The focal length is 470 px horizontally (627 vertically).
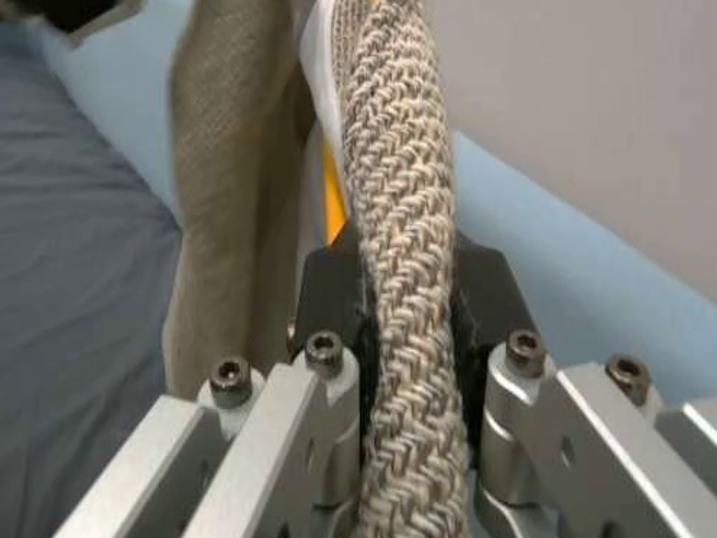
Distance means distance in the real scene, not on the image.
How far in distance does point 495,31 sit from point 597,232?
0.851ft

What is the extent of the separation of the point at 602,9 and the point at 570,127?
4.60 inches

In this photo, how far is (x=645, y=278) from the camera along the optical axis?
1.824 ft

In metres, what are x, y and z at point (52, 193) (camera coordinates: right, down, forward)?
(-0.591, -0.110, 0.889)

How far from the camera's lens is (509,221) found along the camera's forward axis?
604mm

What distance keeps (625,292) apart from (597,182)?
146mm

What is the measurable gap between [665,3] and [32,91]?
1.320m

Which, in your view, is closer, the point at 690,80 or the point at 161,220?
the point at 690,80

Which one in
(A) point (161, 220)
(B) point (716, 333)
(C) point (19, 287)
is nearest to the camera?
(B) point (716, 333)

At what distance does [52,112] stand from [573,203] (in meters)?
1.152

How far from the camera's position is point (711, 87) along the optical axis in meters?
0.539

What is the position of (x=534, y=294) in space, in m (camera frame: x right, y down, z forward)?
(0.217, 0.023, 0.583)

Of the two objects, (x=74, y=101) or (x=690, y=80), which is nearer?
(x=690, y=80)

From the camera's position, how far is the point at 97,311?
0.734 meters

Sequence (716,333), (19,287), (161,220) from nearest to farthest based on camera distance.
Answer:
(716,333) < (19,287) < (161,220)

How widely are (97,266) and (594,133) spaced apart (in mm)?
798

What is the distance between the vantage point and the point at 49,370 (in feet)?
2.058

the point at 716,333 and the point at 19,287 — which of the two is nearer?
the point at 716,333

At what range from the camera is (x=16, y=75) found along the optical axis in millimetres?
1165

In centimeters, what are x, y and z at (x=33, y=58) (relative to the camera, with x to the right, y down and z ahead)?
(-91.2, -44.3, 127.9)

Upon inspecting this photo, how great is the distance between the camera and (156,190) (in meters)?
1.029

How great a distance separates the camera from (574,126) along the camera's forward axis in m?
0.640

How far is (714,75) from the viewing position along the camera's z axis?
0.535m
